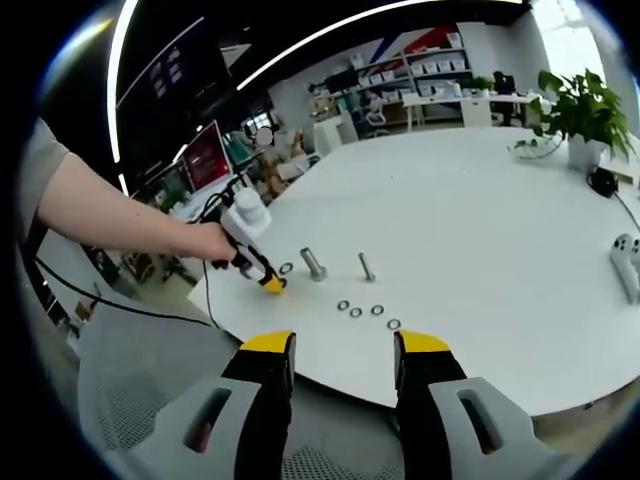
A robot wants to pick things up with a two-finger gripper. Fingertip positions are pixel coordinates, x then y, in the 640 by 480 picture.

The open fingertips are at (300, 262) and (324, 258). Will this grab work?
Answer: Yes

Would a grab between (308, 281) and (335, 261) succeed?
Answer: No

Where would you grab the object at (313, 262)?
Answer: [[302, 268], [321, 257]]

